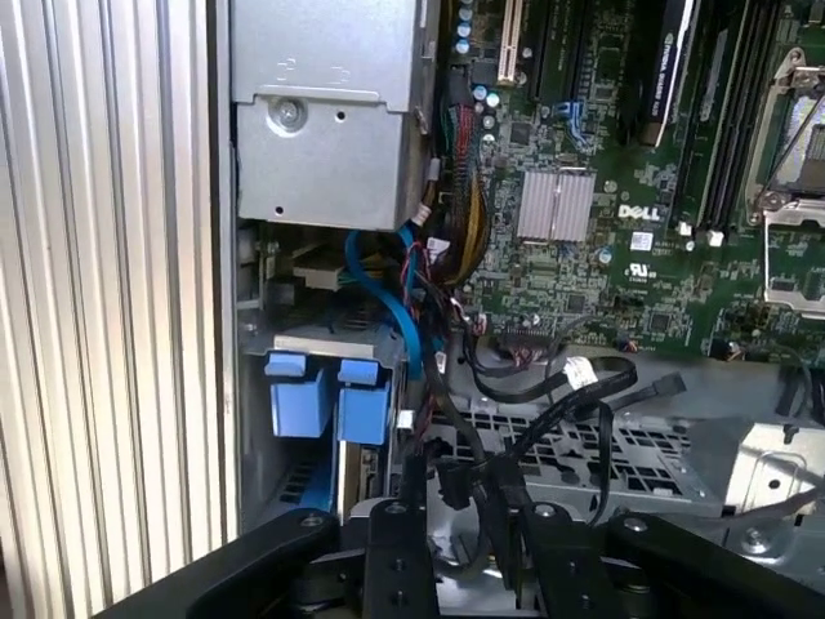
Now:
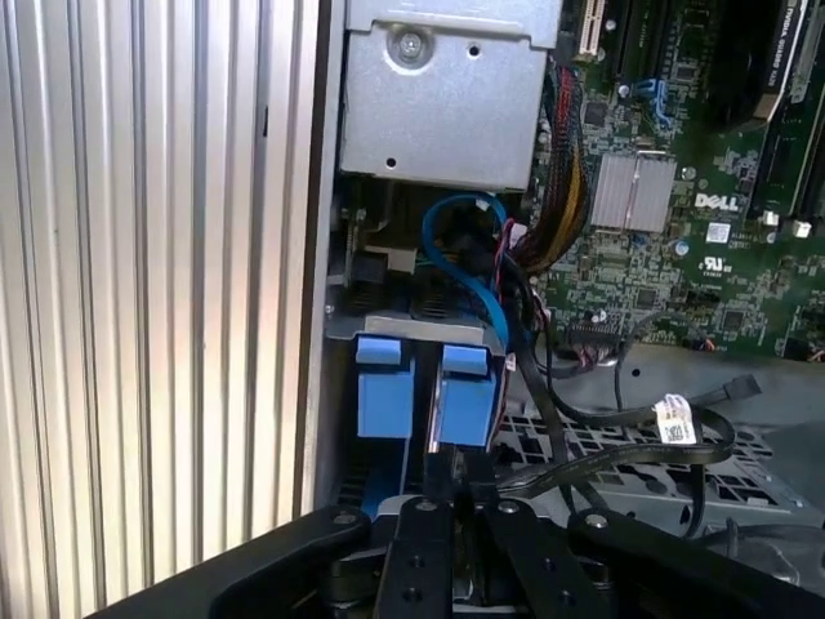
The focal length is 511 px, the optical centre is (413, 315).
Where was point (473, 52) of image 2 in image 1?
[340, 116]
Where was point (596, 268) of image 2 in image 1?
[527, 276]
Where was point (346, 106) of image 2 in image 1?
[239, 164]
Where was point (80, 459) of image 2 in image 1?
[81, 448]
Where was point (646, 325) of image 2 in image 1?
[577, 328]
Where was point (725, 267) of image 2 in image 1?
[649, 273]
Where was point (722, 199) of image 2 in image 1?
[644, 209]
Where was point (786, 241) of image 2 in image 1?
[706, 249]
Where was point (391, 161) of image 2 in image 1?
[279, 209]
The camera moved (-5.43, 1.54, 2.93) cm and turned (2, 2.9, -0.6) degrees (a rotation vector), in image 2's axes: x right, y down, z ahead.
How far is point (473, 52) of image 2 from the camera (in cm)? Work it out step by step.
Match in image 1: (340, 116)
Lens distortion: small
Corrected for the turn = (340, 116) rotated by (-2, -2.9, 0.6) degrees = (317, 134)
Parallax in x = 317 − 473 = -156 px
Pixels from centre = 317 − 413 = -96 px
Depth = (focal length × move right − pixels from centre × move ahead) / parallax = (511 × (-5.43) − (-96) × 2.93) / (-156) = (-2774.73 − (-281.28)) / (-156) = -2493.45 / (-156) = 16.0 cm
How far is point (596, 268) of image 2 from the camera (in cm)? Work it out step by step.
Match in image 1: (527, 276)
Lens distortion: small
Corrected for the turn = (527, 276) rotated by (-2, -2.9, 0.6) degrees = (500, 295)
Parallax in x = 500 − 596 = -96 px
Pixels from centre = 500 − 413 = 87 px
Depth = (focal length × move right − pixels from centre × move ahead) / parallax = (511 × (-5.43) − 87 × 2.93) / (-96) = (-2774.73 − 254.91) / (-96) = -3029.64 / (-96) = 31.6 cm
